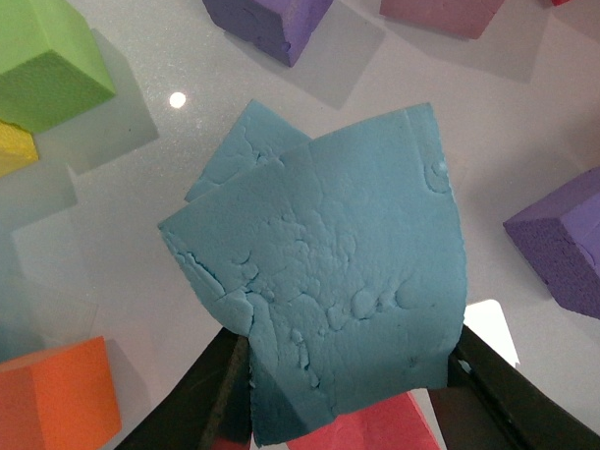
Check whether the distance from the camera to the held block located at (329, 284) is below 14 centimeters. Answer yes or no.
Yes
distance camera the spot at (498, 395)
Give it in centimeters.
About 6.7 centimeters
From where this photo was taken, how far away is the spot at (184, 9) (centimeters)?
About 26.1 centimeters
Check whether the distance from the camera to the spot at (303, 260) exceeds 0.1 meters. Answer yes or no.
No
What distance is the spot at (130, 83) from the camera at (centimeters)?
About 26.0 centimeters
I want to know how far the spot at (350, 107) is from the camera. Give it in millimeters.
About 249 millimeters
